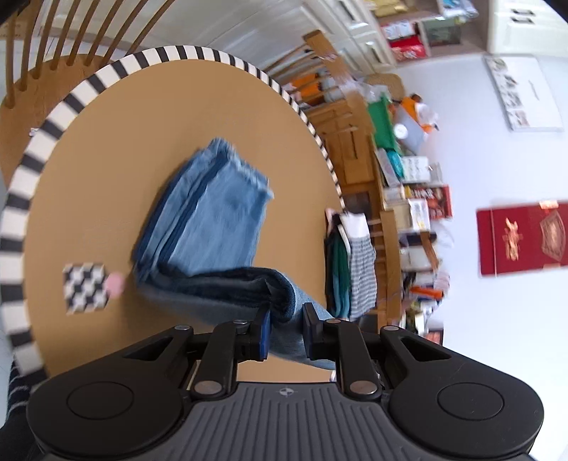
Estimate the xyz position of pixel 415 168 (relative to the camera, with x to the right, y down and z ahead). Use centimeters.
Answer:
(61.4, -37.7, 111.4)

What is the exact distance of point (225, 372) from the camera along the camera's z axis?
0.221ft

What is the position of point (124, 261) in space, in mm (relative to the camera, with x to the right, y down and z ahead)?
(-184, 15, 258)

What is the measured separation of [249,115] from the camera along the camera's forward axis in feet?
1.503

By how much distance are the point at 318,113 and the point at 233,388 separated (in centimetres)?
134.4

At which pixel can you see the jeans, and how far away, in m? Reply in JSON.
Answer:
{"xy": [213, 220], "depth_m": 0.353}

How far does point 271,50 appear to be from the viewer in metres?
1.052

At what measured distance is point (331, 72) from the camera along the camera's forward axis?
2.382 ft

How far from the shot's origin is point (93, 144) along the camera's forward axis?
0.713ft

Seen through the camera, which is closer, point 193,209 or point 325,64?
point 193,209

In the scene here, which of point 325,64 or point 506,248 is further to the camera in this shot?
point 506,248

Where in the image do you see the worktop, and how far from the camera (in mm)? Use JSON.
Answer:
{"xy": [107, 142], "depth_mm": 232}

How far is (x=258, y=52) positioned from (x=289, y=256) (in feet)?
3.688

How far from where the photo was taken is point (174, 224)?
31.0cm

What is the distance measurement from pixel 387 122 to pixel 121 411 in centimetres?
124.0

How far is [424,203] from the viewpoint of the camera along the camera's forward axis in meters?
1.025

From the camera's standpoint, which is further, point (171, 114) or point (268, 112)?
point (268, 112)

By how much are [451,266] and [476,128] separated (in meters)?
0.780

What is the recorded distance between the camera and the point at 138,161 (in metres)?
0.270
